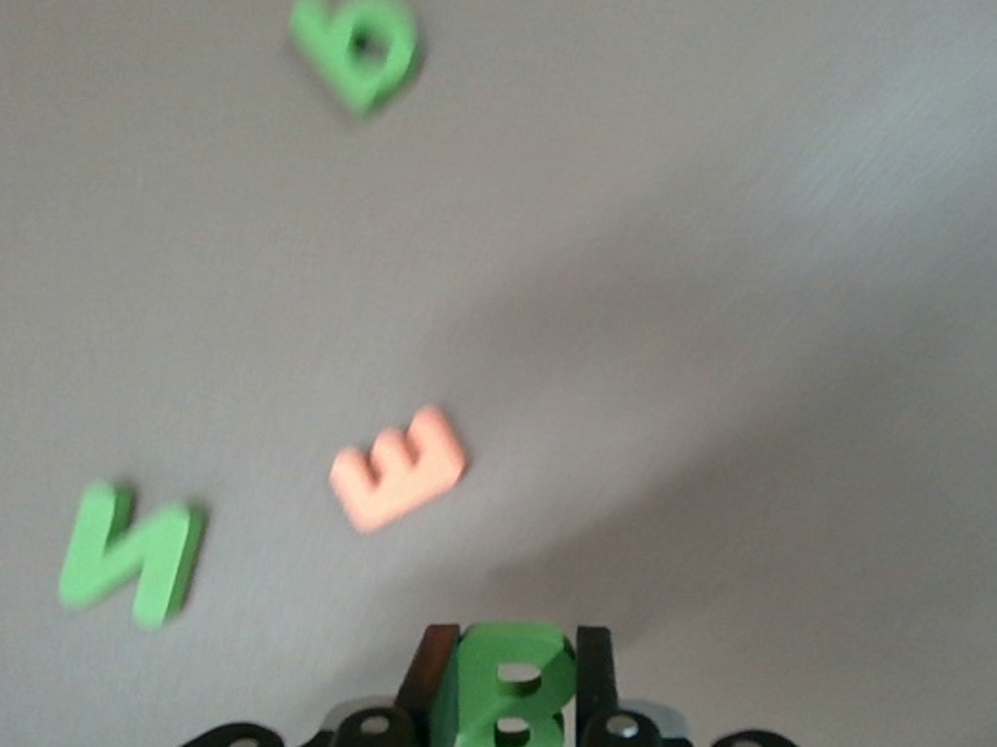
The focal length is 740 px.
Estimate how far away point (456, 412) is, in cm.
20.2
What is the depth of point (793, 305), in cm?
20.3
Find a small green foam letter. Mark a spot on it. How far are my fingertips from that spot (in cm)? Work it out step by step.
Where the fingertips would meet: pixel (516, 691), depth ≈ 16.4 cm
Small green foam letter: pixel (105, 555), depth ≈ 19.4 cm
Forward = object depth − fingertip depth = 19.4 − 16.4 = 3.0 cm
Right of the fingertips ≈ -11.0 cm
Down from the fingertips ≈ -2.4 cm
Total distance = √(forward² + right² + down²) = √(3.0² + (-11.0)² + (-2.4)²) = 11.7 cm
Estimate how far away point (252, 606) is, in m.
0.200
